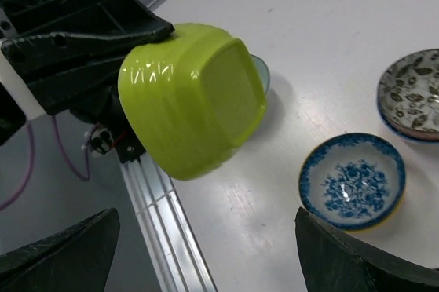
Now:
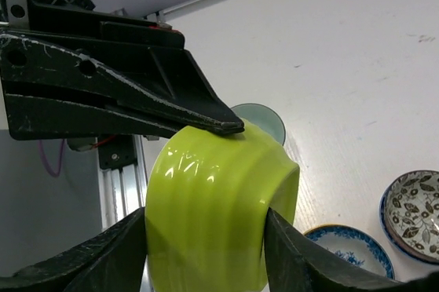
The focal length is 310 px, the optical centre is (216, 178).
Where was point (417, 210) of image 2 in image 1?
[421, 98]
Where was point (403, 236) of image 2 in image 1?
[412, 127]
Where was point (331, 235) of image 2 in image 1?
[336, 148]
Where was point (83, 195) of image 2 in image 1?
[113, 191]
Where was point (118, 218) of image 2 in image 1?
[146, 201]
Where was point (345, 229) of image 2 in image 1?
[347, 137]
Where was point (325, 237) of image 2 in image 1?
[331, 152]
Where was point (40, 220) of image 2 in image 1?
hidden
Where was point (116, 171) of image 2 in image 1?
[135, 161]
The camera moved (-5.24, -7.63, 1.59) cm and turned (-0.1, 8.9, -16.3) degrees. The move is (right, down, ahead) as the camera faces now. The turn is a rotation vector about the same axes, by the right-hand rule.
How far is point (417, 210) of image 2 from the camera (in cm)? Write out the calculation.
Same point in image 1: (421, 98)
Lens distortion: small
Corrected for the turn = (421, 98) rotated by (0.1, -8.9, 16.3) degrees = (371, 153)
Parallax in y = 153 - 210 = -57 px
Pixels from centre = 153 - 178 = -25 px
Depth = (focal length · move down - pixels from centre · move ahead) / parallax = (310 · (-7.63) - (-25) · 1.59) / (-57) = (-2365.3 - (-39.75)) / (-57) = -2325.55 / (-57) = 40.8 cm
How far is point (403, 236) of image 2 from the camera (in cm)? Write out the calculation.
Same point in image 1: (412, 127)
Lens distortion: small
Corrected for the turn = (412, 127) rotated by (0.1, -8.9, 16.3) degrees = (356, 177)
Parallax in y = 177 - 236 = -59 px
Pixels from centre = 177 - 178 = -1 px
Depth = (focal length · move down - pixels from centre · move ahead) / parallax = (310 · (-7.63) - (-1) · 1.59) / (-59) = (-2365.3 - (-1.59)) / (-59) = -2363.71 / (-59) = 40.1 cm
